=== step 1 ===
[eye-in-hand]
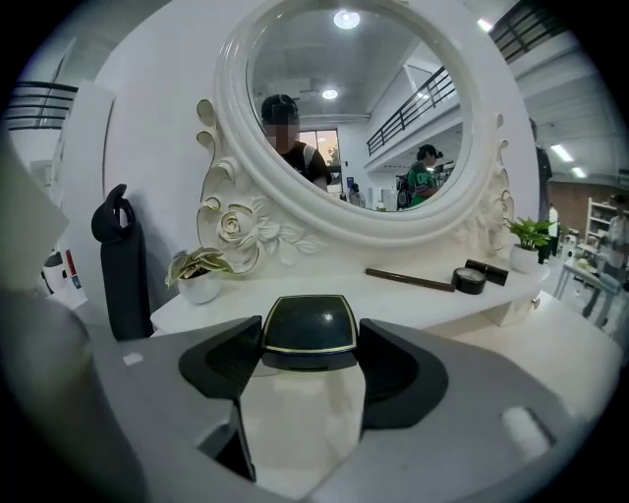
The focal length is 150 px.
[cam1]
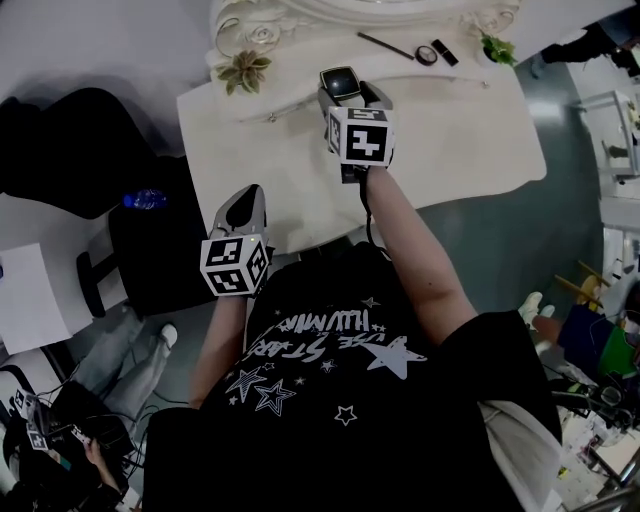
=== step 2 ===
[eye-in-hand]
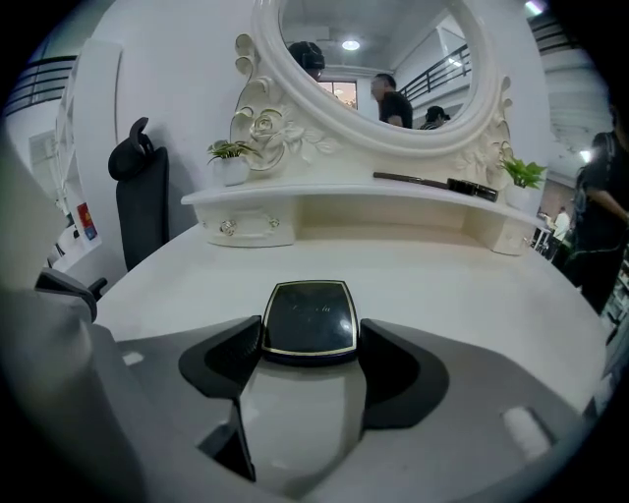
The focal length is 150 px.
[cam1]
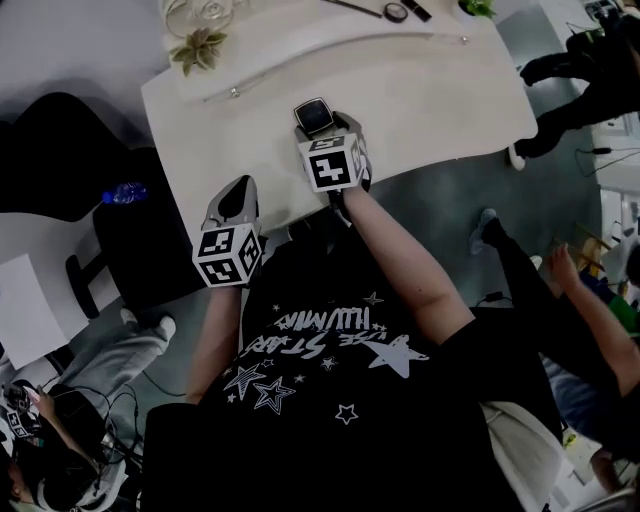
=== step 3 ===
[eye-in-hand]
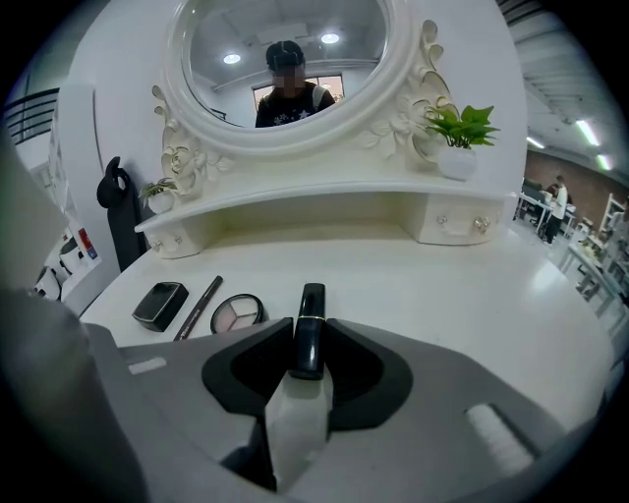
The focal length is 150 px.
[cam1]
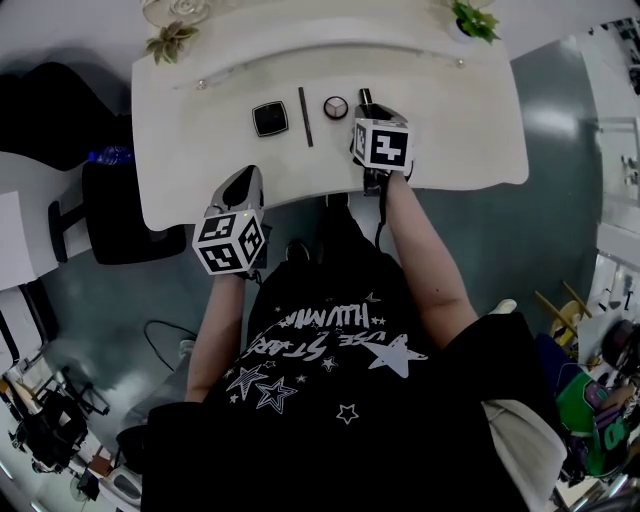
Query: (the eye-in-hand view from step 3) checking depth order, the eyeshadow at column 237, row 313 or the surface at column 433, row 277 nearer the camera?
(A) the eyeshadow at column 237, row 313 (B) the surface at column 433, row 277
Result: (A) the eyeshadow at column 237, row 313
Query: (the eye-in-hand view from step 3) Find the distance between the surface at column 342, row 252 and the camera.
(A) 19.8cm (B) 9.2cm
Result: (A) 19.8cm
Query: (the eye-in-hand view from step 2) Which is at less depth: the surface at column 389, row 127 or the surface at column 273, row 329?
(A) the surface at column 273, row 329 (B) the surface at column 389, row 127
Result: (A) the surface at column 273, row 329
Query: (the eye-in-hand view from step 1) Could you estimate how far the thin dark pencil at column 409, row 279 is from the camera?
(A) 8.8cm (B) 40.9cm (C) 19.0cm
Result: (C) 19.0cm
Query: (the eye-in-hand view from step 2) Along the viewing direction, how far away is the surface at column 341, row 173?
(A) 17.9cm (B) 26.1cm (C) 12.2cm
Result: (B) 26.1cm
